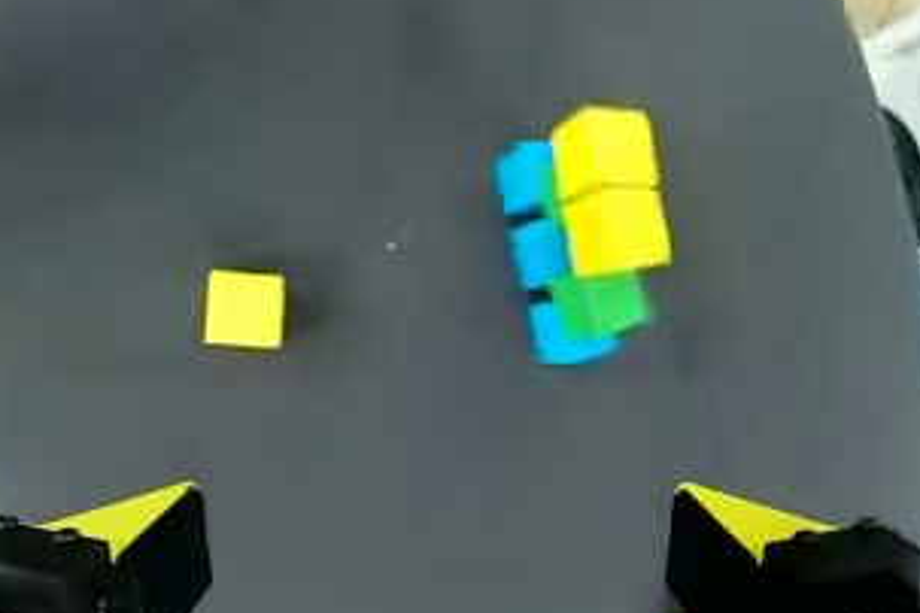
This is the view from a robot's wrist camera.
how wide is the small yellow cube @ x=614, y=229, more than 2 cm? Yes.
